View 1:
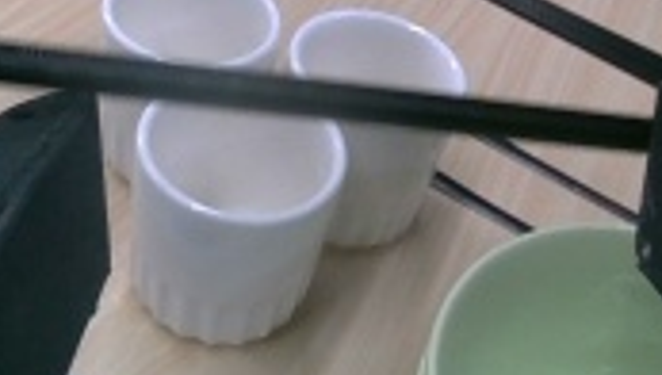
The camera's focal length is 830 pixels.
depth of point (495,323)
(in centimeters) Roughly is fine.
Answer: 23 cm
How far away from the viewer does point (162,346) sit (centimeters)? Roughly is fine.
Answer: 28 cm
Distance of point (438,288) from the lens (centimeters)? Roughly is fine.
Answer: 32 cm
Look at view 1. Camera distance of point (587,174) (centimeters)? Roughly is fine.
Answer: 38 cm
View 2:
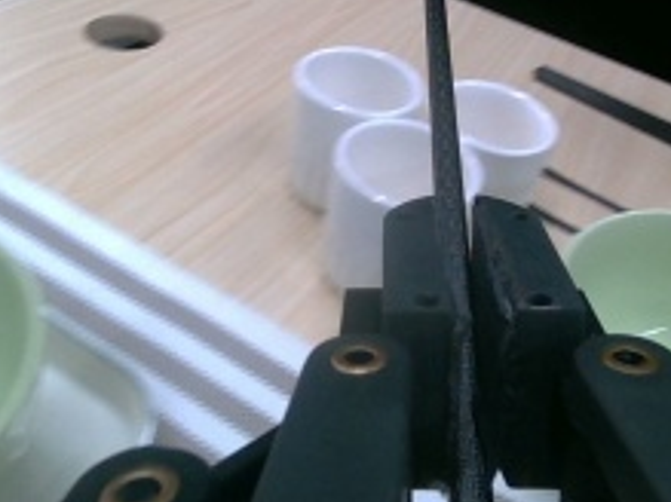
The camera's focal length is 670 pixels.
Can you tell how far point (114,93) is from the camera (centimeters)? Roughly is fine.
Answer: 40 cm
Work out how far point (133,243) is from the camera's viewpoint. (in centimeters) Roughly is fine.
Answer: 32 cm
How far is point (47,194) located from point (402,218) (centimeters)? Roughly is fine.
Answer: 28 cm
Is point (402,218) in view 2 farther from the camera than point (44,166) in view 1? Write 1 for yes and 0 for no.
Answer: 1
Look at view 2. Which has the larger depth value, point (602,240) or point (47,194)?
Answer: point (47,194)
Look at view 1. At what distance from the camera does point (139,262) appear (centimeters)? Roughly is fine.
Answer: 26 cm
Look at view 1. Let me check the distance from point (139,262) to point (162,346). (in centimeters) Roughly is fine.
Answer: 3 cm
